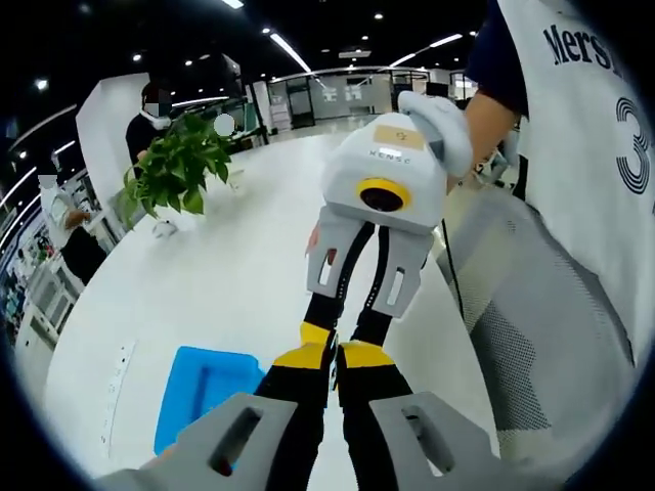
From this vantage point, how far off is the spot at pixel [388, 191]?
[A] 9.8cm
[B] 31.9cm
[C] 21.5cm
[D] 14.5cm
A
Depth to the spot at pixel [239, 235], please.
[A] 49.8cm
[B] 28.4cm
A
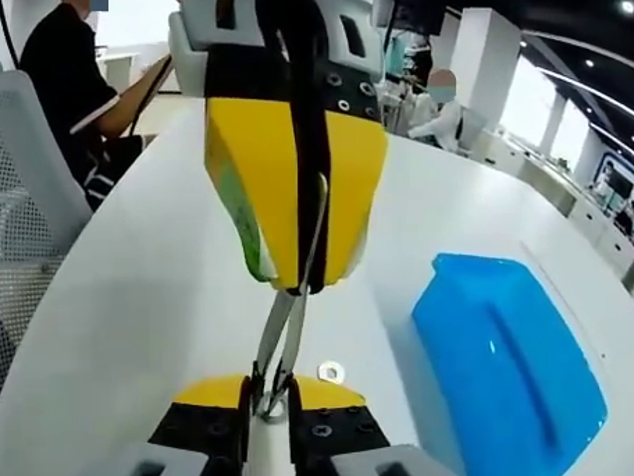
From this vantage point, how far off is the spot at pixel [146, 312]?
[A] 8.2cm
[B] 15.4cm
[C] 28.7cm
B
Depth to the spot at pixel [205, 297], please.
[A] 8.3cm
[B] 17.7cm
B
